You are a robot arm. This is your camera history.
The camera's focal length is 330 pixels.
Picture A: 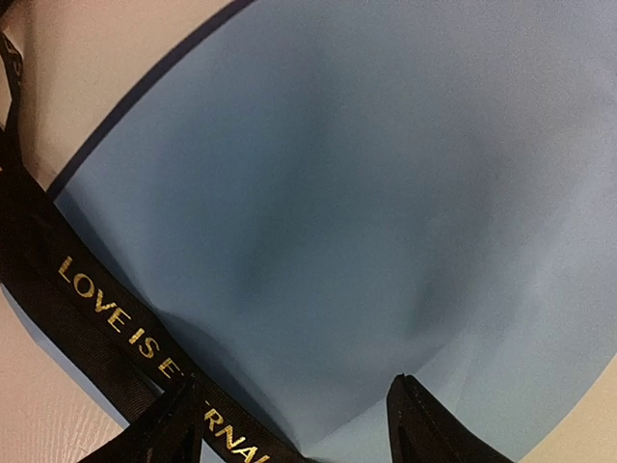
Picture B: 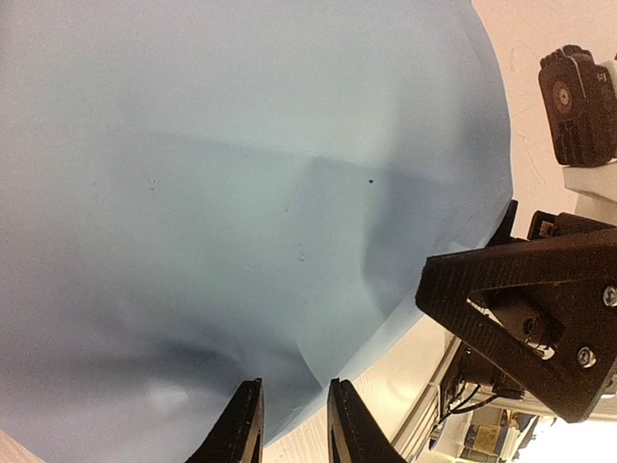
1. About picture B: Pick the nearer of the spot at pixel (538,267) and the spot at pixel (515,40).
The spot at pixel (538,267)
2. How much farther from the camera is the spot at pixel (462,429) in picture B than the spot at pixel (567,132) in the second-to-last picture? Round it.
53 cm
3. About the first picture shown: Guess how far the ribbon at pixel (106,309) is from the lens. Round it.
11 cm
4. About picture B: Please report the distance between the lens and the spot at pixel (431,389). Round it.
40 cm
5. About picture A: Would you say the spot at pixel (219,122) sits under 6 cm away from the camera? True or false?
False
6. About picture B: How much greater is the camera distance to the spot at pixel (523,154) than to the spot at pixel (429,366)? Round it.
8 cm
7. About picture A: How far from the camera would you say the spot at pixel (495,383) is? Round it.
13 cm
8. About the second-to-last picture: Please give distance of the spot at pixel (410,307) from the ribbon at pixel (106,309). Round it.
12 cm
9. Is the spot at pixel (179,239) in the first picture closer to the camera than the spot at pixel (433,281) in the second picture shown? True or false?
False
